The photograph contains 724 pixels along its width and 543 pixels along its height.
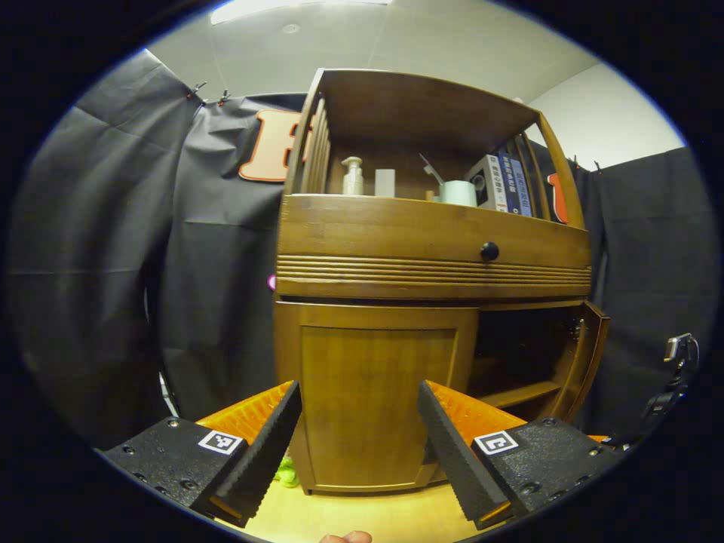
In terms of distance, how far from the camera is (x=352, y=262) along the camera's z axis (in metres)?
0.285

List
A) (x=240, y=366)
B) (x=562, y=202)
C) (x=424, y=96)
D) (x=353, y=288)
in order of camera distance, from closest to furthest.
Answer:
(x=353, y=288) < (x=424, y=96) < (x=240, y=366) < (x=562, y=202)

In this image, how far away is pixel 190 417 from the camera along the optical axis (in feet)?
1.453

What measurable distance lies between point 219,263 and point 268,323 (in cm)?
22.4

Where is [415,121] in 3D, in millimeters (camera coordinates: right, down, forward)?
(149, -477, 539)

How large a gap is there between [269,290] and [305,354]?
380 millimetres

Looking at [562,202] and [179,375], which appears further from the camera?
[562,202]

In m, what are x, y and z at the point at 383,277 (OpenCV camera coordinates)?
(0.025, 0.009, 0.284)

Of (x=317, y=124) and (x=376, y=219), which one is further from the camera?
(x=317, y=124)

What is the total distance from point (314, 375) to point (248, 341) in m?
0.394

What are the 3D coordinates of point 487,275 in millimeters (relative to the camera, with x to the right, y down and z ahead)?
(164, 6, 286)

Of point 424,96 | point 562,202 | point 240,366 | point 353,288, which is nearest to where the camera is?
point 353,288

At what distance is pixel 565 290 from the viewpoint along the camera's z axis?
0.284 metres

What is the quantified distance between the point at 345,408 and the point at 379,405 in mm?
49

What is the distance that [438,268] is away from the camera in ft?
0.937

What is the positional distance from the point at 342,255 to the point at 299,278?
0.061 metres

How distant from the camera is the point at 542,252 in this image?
288 millimetres

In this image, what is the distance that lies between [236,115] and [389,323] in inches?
35.28

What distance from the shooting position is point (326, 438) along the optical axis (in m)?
0.293

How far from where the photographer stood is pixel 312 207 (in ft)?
0.950

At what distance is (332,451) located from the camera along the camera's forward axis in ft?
0.963

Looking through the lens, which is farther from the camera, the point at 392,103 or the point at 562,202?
the point at 562,202

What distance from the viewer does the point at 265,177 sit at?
2.055ft
